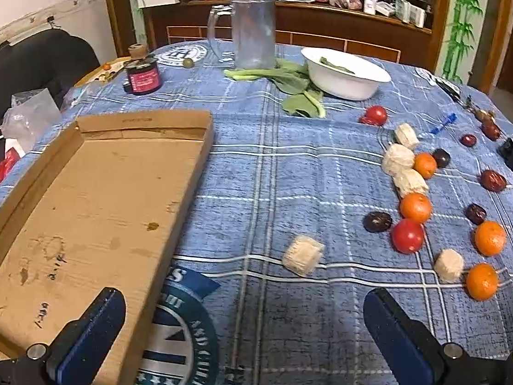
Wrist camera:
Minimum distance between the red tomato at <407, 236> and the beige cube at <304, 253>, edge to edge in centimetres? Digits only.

7

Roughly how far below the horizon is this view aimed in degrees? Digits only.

45

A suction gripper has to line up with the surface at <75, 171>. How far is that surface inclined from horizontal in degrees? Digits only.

1

